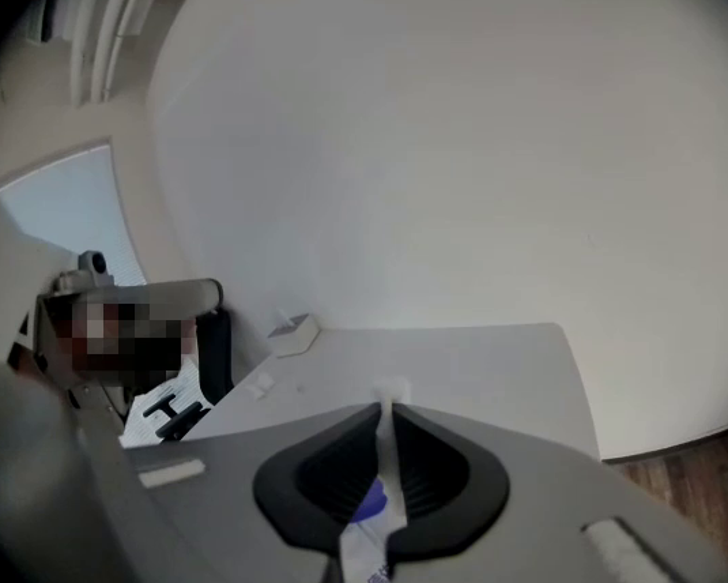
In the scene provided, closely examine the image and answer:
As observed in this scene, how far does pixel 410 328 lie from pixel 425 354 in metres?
0.107

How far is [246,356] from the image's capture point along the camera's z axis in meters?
1.096

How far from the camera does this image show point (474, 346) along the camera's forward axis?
0.349 meters

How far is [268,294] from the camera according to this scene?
728 mm

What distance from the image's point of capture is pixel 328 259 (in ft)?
1.709

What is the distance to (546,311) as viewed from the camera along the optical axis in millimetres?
302

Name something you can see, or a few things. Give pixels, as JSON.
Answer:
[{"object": "thin white wipe", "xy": [385, 433]}]

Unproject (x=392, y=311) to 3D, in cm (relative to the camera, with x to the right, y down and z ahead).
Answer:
(6.9, 4.8, 49.3)

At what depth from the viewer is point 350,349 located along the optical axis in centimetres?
50.5

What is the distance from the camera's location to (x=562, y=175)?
0.208 meters

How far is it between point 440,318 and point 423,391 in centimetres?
18.3

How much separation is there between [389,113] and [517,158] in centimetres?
22.8

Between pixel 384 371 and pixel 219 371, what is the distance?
95.8 cm

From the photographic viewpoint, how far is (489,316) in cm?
37.3

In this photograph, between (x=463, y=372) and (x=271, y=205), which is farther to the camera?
(x=271, y=205)

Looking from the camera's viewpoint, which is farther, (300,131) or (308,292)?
(308,292)

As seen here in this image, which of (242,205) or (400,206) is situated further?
(242,205)

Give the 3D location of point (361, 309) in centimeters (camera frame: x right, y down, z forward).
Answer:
(-0.8, 4.9, 54.3)
